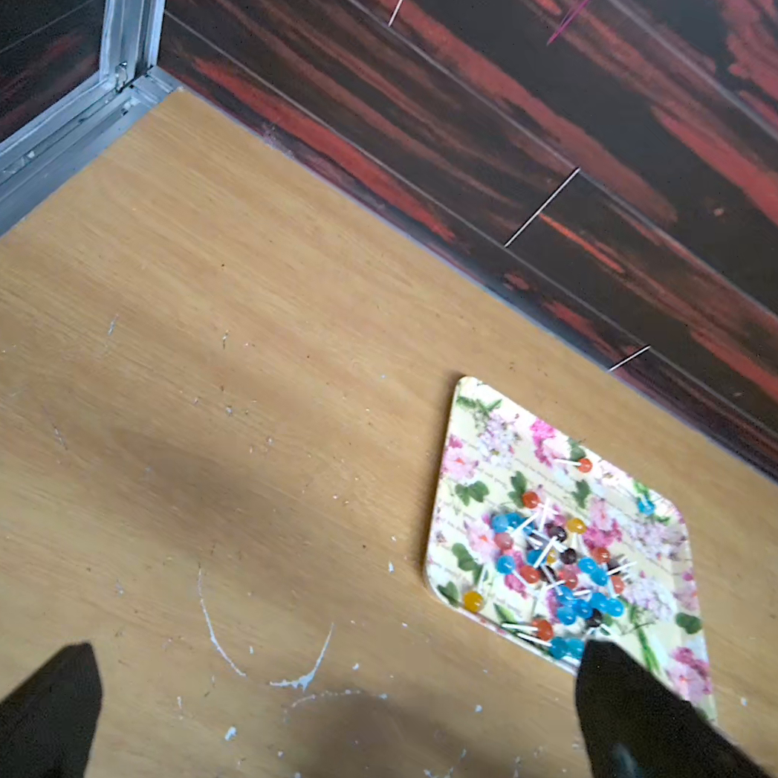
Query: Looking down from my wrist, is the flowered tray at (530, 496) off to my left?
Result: no
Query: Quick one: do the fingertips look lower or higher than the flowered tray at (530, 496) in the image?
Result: lower
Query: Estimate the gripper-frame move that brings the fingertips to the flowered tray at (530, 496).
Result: right by 0.182 meters, down by 0.198 meters, forward by 0.297 meters
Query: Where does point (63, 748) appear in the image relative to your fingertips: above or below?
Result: below
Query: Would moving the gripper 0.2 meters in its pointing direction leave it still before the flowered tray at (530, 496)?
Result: yes
